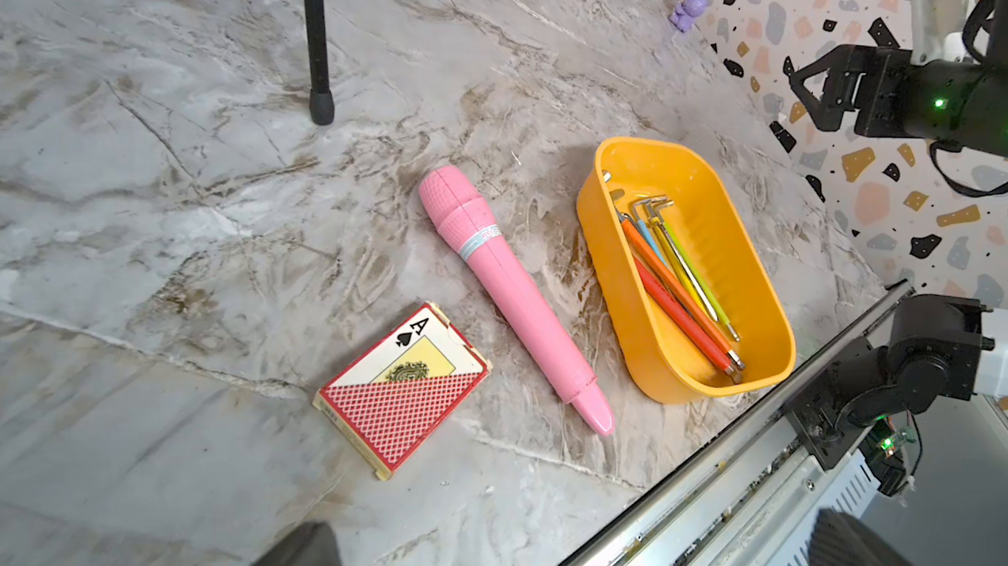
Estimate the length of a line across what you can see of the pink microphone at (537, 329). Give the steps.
Physical span ≈ 22.6 cm
Edges: (432, 172), (607, 434)
Span in the image = √((607 − 432)² + (434 − 172)²) = 315 px
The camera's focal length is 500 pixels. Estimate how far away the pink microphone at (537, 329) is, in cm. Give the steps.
Depth = focal length × physical span ÷ span in the image = 500 × 22.6 ÷ 315 = 35.9 cm
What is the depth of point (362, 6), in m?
0.48
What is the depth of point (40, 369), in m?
0.25
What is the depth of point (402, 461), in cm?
29.3
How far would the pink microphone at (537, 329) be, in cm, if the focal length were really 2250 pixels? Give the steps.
Depth = focal length × physical span ÷ span in the image = 2250 × 22.6 ÷ 315 = 161.4 cm
